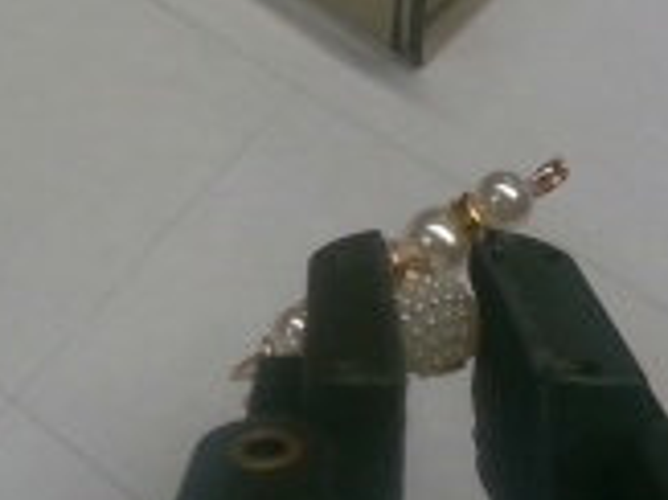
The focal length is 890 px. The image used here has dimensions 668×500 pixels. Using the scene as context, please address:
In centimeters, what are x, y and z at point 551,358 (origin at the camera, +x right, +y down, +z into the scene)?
(1.9, 0.9, 7.7)

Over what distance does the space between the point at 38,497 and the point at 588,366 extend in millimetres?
126

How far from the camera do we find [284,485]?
0.068 meters

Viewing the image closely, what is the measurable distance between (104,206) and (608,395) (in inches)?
5.58

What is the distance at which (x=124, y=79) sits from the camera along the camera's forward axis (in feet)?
0.683

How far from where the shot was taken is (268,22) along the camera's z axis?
21.5cm

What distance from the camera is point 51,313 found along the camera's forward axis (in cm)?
18.4

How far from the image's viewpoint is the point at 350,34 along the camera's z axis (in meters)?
0.213

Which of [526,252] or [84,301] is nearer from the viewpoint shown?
[526,252]

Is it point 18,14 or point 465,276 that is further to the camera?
point 18,14

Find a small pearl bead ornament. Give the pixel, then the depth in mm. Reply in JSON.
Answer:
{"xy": [432, 305], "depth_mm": 94}

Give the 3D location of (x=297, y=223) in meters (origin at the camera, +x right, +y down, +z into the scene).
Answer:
(-0.008, -0.006, 0.192)

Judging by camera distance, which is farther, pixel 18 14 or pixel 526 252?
pixel 18 14

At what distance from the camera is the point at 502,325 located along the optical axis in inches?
3.44

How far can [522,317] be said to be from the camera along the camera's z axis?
0.274ft

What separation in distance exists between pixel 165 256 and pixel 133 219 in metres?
0.012

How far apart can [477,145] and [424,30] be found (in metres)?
0.028

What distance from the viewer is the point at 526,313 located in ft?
0.276
